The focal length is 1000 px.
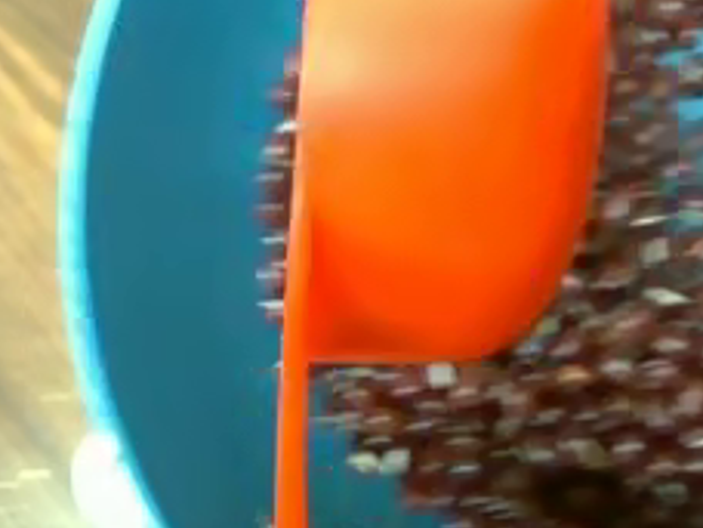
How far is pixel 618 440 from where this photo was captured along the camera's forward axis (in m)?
0.169

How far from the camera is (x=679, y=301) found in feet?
0.540

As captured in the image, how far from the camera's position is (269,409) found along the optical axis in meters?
0.174

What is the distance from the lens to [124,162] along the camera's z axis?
15.8 centimetres

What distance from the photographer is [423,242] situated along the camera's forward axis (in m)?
0.099

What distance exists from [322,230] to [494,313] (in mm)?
21

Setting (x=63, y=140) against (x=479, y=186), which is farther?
(x=63, y=140)

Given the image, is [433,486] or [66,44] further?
[66,44]

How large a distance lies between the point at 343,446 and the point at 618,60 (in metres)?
0.081

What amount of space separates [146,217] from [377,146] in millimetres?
75

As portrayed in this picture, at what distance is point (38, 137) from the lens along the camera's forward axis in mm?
280

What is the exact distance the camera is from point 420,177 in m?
0.097

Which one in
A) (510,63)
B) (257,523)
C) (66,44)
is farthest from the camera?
(66,44)

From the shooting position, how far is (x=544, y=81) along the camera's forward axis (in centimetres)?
9.8

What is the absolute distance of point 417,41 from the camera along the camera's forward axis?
0.095 m

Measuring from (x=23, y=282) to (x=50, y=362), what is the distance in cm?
2.4

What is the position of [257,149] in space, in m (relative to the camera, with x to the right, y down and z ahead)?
(-0.017, -0.021, 0.183)

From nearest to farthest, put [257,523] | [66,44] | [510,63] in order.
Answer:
1. [510,63]
2. [257,523]
3. [66,44]

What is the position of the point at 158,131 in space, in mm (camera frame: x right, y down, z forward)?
(-32, -22, 162)

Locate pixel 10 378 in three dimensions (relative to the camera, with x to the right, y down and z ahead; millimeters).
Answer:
(-96, 32, 280)

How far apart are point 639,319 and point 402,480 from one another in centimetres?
5.0

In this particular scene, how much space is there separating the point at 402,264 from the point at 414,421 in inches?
3.25
